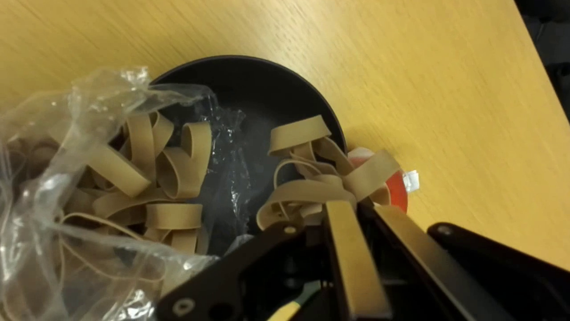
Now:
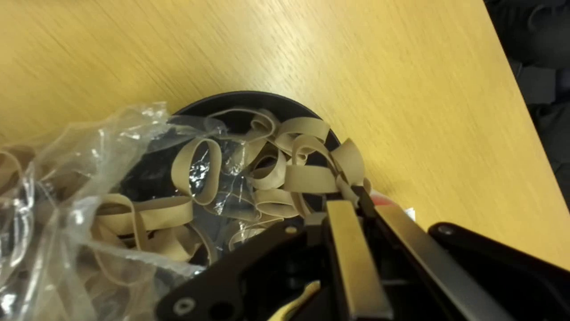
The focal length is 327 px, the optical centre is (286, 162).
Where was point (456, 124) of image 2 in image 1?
[462, 81]
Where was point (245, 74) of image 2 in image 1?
[230, 34]
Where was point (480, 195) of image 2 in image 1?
[490, 156]
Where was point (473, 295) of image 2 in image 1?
on the gripper
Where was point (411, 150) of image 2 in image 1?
[413, 111]
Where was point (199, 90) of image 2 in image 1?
[182, 55]
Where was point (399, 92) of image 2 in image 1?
[397, 48]
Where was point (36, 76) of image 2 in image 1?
[14, 48]
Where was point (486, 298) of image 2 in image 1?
on the gripper
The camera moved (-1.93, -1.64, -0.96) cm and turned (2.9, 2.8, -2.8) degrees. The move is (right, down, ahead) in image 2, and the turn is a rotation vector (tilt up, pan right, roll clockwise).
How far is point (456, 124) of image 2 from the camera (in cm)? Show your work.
Match in image 1: (462, 81)
Lens distortion: small
Without the rotation = (462, 81) rotated by (-2.9, -2.8, 2.8) degrees = (443, 108)
Disparity in y = 108 - 124 = -16 px
Pixels from centre = 108 - 162 = -54 px
Depth = (focal length × move down - pixels from centre × move ahead) / disparity = (327 × (-1.64) - (-54) × (-0.96)) / (-16) = (-536.28 - 51.84) / (-16) = -588.12 / (-16) = 36.8 cm
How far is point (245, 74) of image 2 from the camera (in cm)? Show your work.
Match in image 1: (230, 34)
Lens distortion: small
Without the rotation = (230, 34) rotated by (-2.9, -2.8, 2.8) degrees = (220, 49)
Disparity in x = 220 - 245 = -25 px
Pixels from centre = 220 - 286 = -66 px
Depth = (focal length × move right - pixels from centre × move ahead) / disparity = (327 × (-1.93) - (-66) × (-0.96)) / (-25) = (-631.11 - 63.36) / (-25) = -694.47 / (-25) = 27.8 cm
